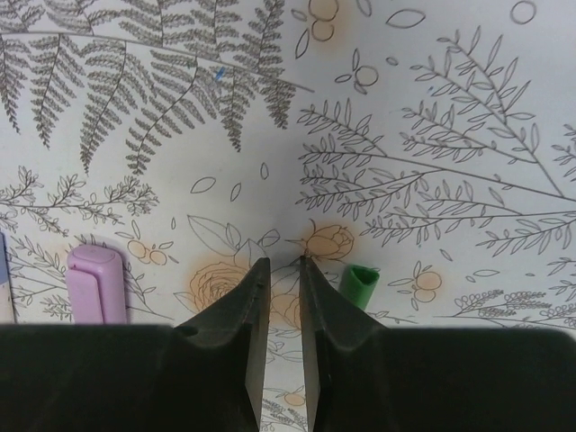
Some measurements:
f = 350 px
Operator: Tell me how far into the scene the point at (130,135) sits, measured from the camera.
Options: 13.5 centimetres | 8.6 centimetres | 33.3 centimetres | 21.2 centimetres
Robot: 13.5 centimetres
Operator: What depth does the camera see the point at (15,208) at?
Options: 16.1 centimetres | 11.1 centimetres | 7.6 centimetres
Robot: 16.1 centimetres
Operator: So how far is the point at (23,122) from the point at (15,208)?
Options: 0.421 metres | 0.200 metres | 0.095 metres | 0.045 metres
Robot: 0.045 metres
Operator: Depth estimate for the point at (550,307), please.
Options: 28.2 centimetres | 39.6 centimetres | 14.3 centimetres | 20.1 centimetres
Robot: 14.3 centimetres
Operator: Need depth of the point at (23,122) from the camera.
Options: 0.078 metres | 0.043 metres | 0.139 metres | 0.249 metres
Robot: 0.139 metres
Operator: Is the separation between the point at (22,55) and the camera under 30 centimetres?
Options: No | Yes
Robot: Yes
